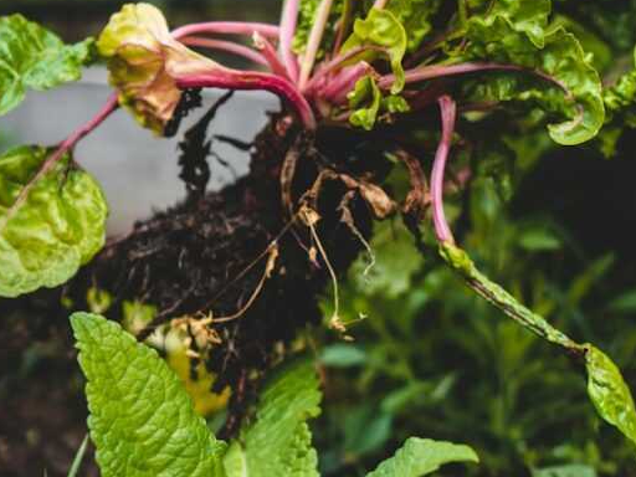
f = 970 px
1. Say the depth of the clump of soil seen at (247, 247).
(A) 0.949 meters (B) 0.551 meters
B
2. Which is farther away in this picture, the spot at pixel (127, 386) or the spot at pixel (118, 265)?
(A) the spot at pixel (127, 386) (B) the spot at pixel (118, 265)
B
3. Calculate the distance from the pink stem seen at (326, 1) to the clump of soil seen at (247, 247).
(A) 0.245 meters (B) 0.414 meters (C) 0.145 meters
C
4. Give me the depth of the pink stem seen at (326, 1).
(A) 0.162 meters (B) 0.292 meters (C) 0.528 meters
C
